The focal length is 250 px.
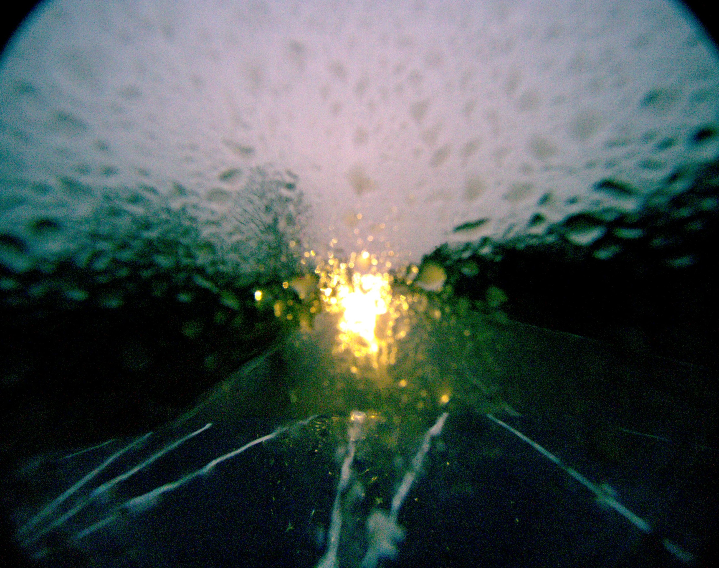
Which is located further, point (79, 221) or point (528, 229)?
point (79, 221)

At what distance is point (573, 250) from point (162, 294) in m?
50.1

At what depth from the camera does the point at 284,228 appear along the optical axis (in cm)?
2552

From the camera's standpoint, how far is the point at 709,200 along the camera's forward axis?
8.26 meters

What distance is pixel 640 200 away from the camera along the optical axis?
11.0 meters

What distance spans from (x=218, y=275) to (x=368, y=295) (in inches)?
2255

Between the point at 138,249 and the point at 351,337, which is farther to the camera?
the point at 138,249

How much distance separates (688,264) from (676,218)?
1946 mm

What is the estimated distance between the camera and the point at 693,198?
9132 mm

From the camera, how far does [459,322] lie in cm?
1032

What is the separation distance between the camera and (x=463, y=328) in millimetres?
9106

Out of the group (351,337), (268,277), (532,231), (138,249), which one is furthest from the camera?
(268,277)

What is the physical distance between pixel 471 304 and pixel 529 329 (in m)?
11.1

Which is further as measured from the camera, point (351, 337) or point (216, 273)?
point (216, 273)

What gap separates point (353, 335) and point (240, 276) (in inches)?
2922

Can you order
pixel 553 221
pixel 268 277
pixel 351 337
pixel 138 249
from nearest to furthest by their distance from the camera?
pixel 351 337 < pixel 553 221 < pixel 138 249 < pixel 268 277

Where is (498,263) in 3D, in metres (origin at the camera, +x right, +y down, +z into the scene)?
(11.76, -2.03, 21.66)

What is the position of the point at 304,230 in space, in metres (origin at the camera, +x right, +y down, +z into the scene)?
(-6.99, -7.04, 31.46)

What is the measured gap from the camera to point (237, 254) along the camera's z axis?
71.7 meters

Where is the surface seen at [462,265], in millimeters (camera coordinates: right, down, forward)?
(11604, -2485, 28834)

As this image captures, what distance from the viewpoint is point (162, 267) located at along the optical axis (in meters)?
44.9

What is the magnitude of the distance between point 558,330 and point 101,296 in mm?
60180

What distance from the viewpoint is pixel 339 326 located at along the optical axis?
10.0m
